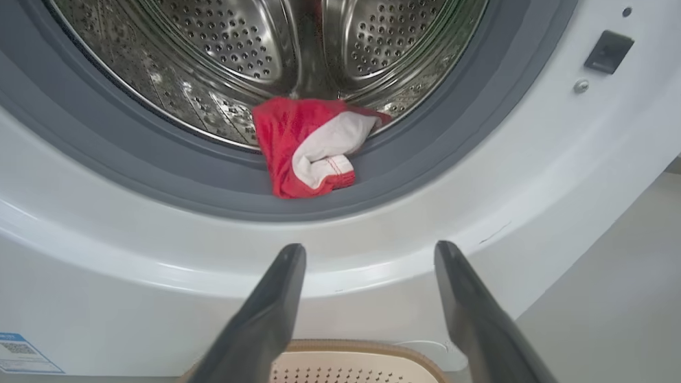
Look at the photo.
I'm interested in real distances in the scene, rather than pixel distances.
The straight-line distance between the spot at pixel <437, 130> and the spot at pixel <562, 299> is 652 millimetres.
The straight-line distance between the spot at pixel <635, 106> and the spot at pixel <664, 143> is 44 millimetres.
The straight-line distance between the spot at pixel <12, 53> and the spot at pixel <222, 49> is 392 millimetres.
